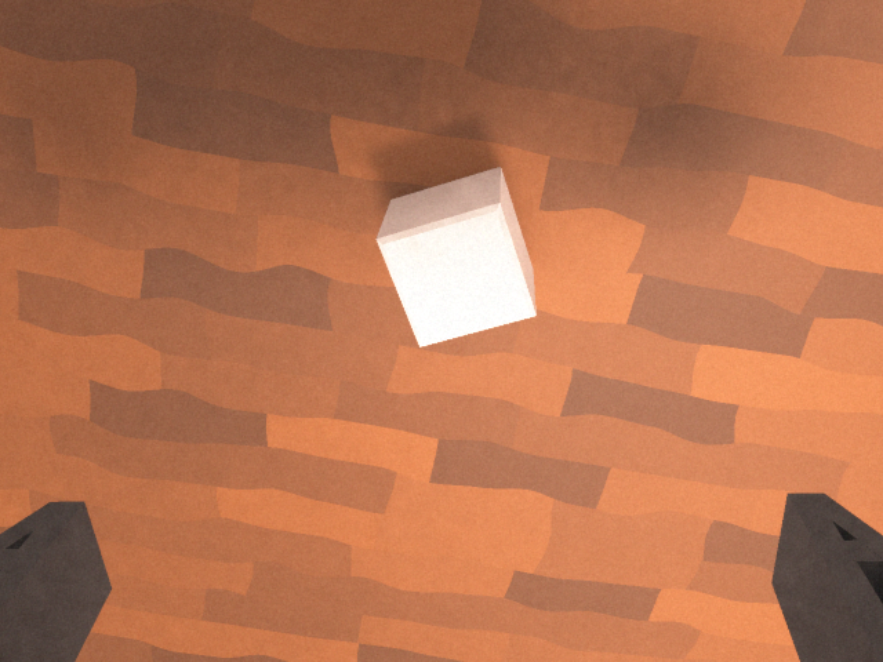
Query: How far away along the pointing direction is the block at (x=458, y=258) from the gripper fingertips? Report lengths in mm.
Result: 56 millimeters
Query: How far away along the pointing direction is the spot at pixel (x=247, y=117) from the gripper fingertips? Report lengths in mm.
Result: 80 millimeters
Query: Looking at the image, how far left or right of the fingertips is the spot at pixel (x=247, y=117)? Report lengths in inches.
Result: 1.6 inches left
